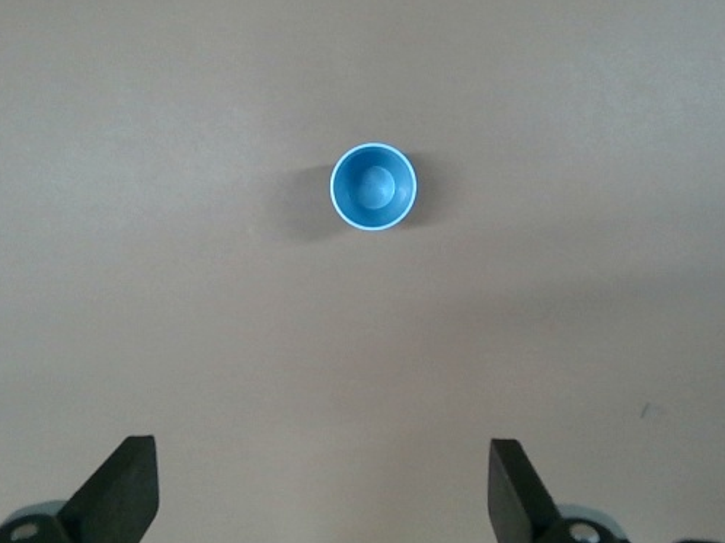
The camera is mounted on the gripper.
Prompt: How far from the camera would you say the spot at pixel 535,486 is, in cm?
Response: About 12.5 cm.

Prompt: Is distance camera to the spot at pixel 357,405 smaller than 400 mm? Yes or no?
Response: No.

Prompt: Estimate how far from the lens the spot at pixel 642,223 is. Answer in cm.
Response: About 62.2 cm.

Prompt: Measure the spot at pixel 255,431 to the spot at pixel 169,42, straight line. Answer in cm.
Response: About 43.8 cm.

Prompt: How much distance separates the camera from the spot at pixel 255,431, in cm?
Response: About 65.2 cm.

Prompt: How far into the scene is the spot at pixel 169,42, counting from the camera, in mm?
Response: About 587 mm.

